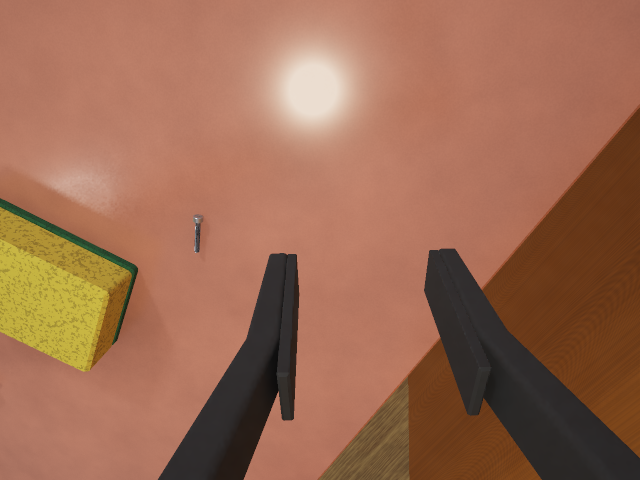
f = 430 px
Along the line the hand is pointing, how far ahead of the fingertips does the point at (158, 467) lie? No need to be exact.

Roughly 0.12m.

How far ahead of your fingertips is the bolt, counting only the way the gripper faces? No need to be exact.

Roughly 0.12m.

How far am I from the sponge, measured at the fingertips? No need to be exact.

I'd put it at 0.21m.

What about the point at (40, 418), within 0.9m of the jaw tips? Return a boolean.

True

